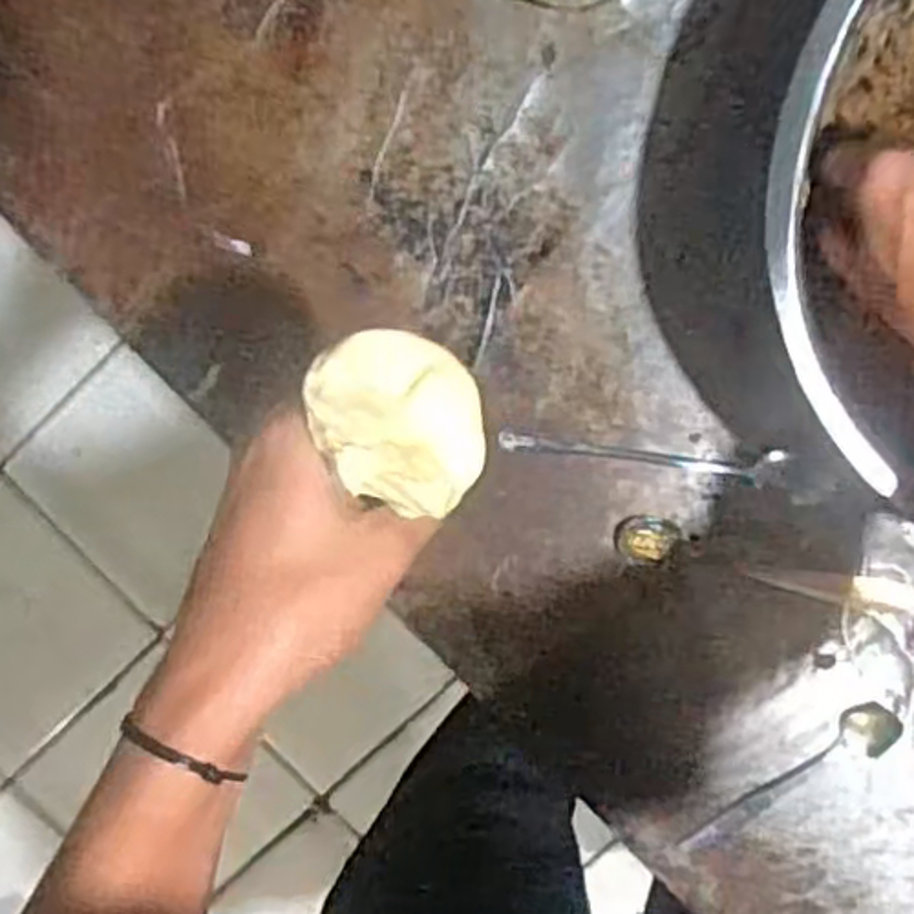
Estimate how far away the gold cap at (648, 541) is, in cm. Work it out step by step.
Opposite edges: (612, 539), (686, 539)
True span across the view ~ 4.3 cm
Span in the image = 686 - 612 = 74 px
Focal length ~ 1120 px
Distance = focal length * true span / span in the image = 1120 * 4.3 / 74 = 65.1 cm
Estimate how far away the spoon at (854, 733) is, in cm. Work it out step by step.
Opposite edges: (684, 837), (903, 734)
True span across the view ~ 14.3 cm
Span in the image = sqrt((903 - 684)**2 + (837 - 734)**2) = 242 px
Distance = focal length * true span / span in the image = 1120 * 14.3 / 242 = 66.2 cm
